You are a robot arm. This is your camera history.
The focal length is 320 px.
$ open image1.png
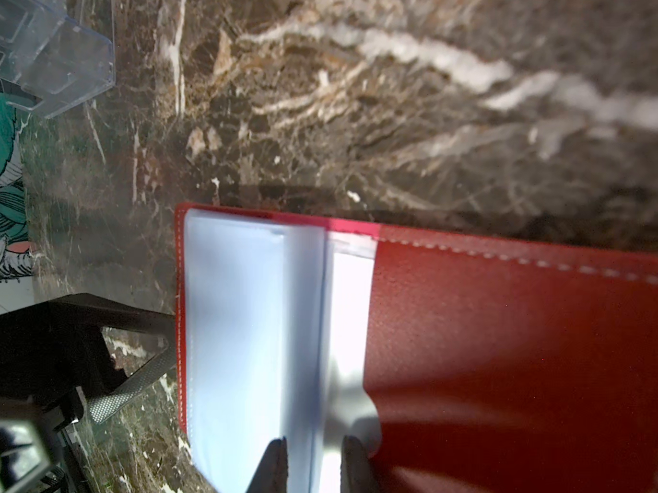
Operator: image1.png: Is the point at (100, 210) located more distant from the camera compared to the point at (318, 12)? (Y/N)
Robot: Y
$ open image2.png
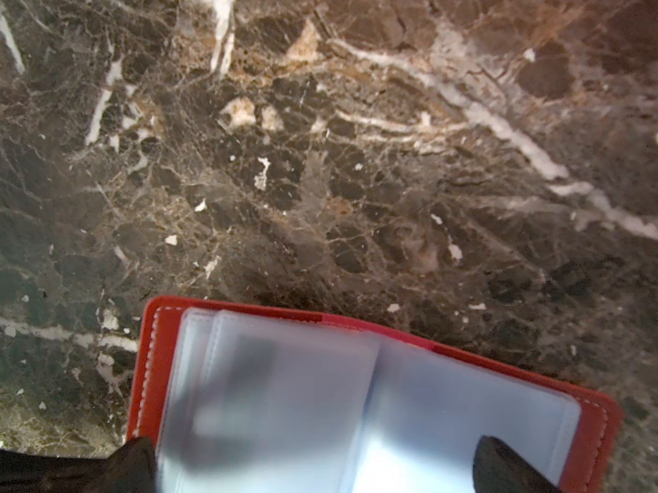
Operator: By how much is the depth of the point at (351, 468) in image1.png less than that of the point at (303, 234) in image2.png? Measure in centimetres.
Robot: 5.4 cm
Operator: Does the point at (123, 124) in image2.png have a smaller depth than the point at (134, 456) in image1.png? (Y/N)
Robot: Y
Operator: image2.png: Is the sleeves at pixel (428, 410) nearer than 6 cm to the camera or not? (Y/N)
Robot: N
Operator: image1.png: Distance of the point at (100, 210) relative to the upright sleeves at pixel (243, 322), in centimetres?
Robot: 20.4 cm
